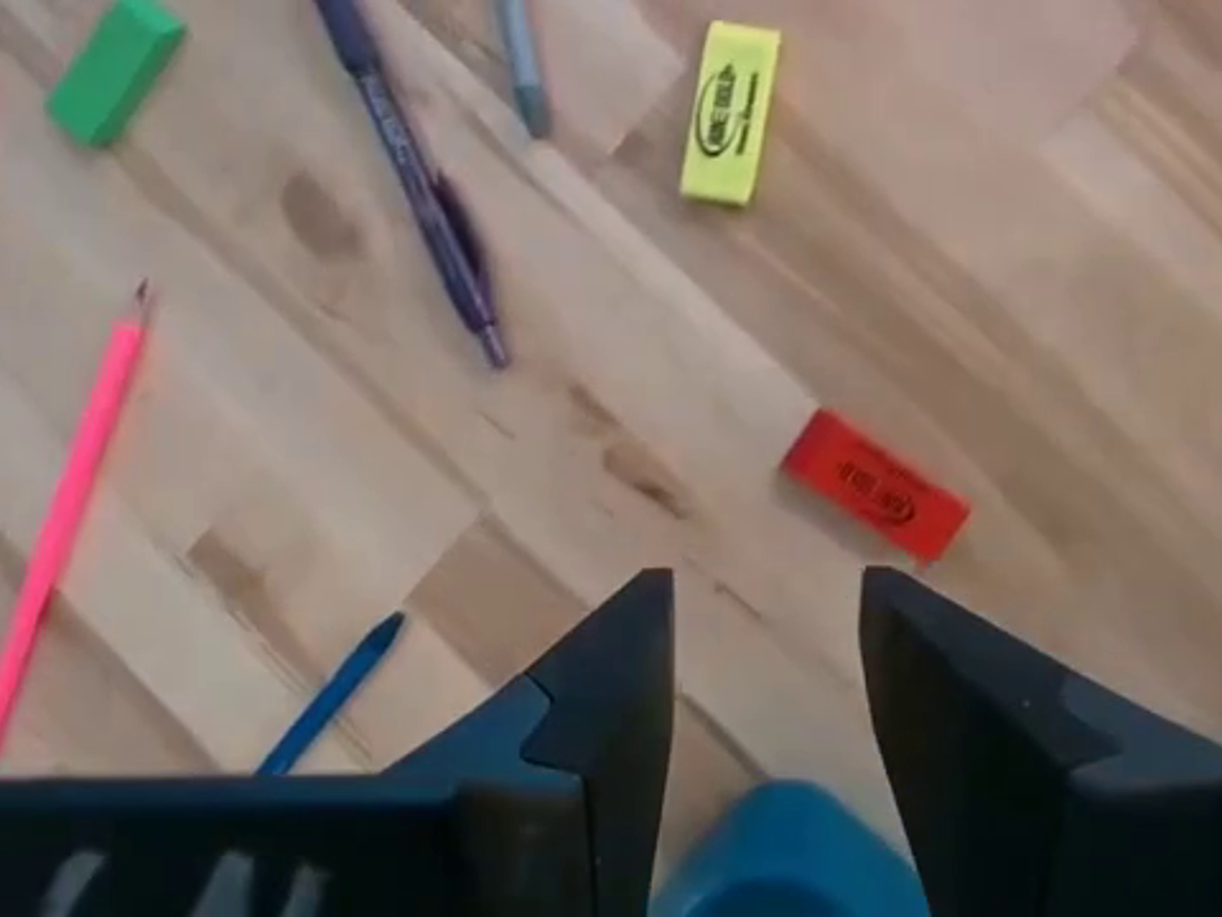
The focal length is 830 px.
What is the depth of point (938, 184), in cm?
22.6
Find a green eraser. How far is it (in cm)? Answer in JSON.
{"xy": [113, 70], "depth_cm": 25.9}
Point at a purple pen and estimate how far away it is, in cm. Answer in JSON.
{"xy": [416, 189], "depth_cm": 24.3}
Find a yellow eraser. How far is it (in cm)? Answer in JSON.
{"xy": [731, 110], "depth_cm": 22.8}
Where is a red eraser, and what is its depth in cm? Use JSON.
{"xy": [879, 485], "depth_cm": 22.8}
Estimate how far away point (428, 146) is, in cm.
24.9
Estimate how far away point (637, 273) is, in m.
0.240
